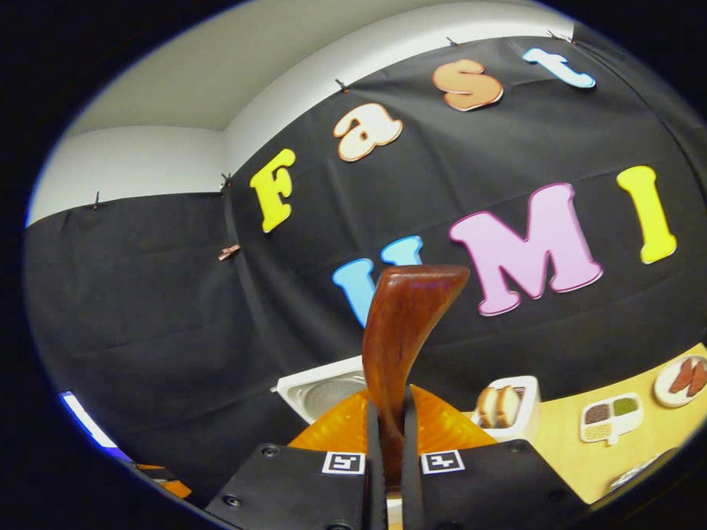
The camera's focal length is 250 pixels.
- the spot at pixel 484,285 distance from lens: 600 mm.
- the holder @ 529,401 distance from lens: 340 mm.
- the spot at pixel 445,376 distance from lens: 686 mm.
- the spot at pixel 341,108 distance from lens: 774 mm.
